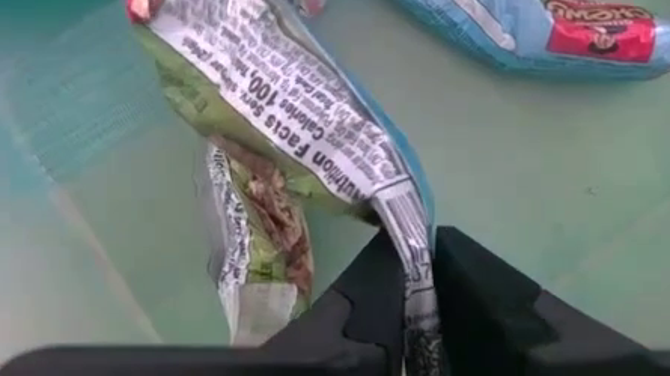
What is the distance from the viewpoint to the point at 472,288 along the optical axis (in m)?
0.078

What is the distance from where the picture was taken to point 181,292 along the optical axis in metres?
0.173

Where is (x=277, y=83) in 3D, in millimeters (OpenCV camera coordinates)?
(-11, -21, 100)

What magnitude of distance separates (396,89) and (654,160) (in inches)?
4.04

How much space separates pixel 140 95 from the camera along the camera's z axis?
0.172m

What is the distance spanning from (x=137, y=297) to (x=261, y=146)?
0.097 meters

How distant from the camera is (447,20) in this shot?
15.5 cm

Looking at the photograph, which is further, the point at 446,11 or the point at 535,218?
the point at 535,218

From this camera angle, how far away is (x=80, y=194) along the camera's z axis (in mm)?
172

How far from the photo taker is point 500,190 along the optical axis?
17.7 centimetres

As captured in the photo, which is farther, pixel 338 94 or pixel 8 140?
pixel 8 140

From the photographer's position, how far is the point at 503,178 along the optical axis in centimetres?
17.6

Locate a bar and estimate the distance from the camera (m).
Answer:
(285, 80), 0.100 m

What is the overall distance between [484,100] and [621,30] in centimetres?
4.9

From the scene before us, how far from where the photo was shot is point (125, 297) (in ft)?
0.570

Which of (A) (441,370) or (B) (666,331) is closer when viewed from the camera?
(A) (441,370)

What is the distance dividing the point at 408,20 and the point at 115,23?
0.333 feet

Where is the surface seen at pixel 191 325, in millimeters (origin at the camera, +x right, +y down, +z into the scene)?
(-49, 47, 174)
